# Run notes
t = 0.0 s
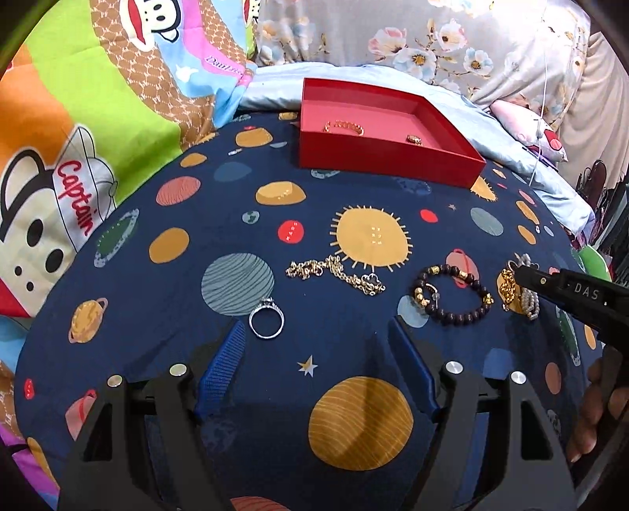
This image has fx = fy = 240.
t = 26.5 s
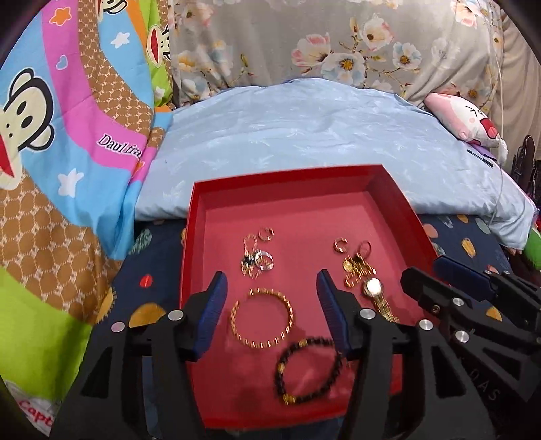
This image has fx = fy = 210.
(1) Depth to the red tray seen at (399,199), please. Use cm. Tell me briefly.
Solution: 21.3 centimeters from the camera.
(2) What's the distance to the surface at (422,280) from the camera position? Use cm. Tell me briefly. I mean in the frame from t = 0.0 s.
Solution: I'd say 15.3 centimeters.
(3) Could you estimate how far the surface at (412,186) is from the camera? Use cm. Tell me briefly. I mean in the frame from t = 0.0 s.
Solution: Roughly 25.4 centimeters from the viewpoint.
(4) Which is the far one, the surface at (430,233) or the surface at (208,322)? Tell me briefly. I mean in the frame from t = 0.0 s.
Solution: The surface at (430,233) is further away.
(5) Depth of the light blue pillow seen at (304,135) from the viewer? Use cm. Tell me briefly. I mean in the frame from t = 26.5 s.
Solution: Looks like 43.2 centimeters.
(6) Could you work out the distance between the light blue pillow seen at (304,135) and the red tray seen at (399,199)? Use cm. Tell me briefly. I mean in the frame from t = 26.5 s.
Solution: Around 28.3 centimeters, point to point.
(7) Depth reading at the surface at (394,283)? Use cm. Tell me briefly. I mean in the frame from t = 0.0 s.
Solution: Approximately 16.0 centimeters.
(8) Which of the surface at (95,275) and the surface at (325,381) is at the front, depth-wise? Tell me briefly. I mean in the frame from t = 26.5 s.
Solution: The surface at (325,381) sits closer.
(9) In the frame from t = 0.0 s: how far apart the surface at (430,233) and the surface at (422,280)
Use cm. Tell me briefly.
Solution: Best guess: 6.9 centimeters.
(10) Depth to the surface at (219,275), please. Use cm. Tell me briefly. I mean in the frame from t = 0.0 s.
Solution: It's about 15.0 centimeters away.
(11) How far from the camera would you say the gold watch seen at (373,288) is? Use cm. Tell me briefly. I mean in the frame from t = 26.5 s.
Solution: Approximately 18.5 centimeters.
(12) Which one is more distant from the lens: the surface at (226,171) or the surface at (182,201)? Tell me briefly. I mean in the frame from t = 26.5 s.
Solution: The surface at (226,171) is the farther one.
